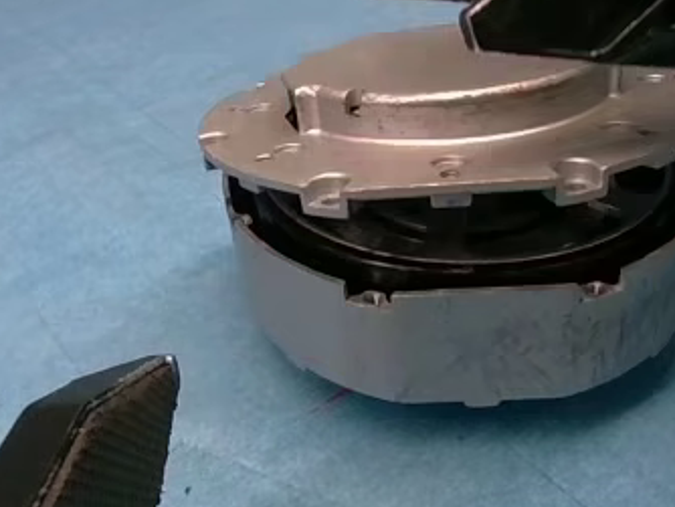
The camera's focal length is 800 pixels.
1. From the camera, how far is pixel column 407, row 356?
126 millimeters
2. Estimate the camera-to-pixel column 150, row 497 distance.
94 millimeters
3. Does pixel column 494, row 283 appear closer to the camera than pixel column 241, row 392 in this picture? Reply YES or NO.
YES
